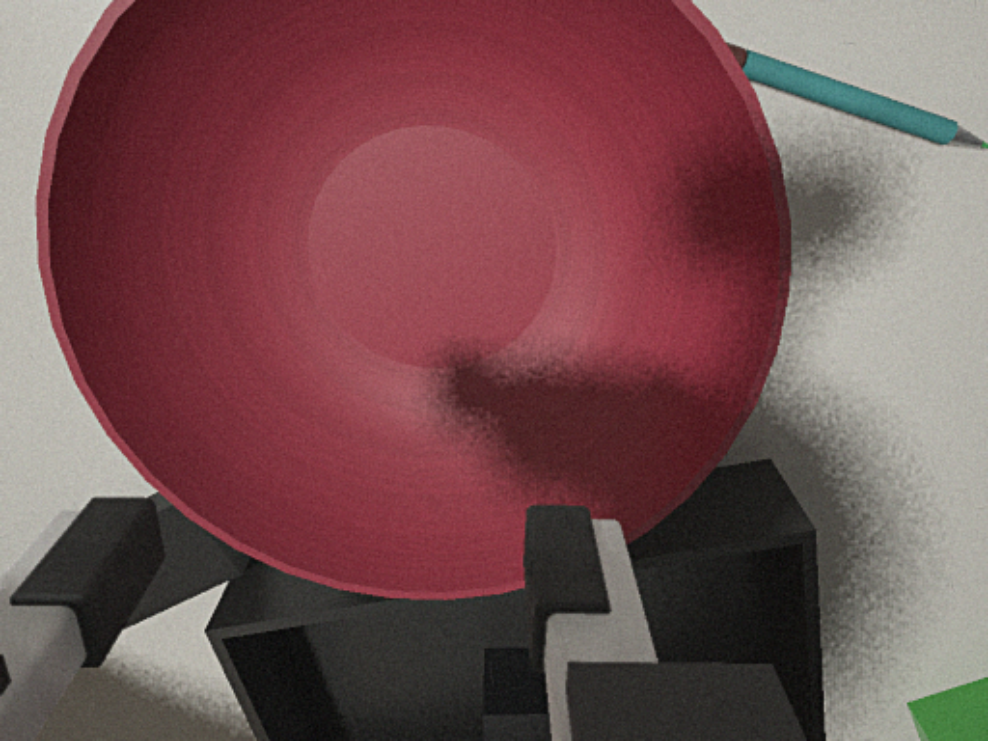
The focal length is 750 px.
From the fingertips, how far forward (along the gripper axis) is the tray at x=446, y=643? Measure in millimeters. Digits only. 143
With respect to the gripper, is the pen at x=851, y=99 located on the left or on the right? right
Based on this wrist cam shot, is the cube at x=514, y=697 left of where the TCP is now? No.
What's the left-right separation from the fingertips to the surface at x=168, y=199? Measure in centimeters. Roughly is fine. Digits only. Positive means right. -7
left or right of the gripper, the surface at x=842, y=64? right
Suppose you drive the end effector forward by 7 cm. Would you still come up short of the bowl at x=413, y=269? Yes.
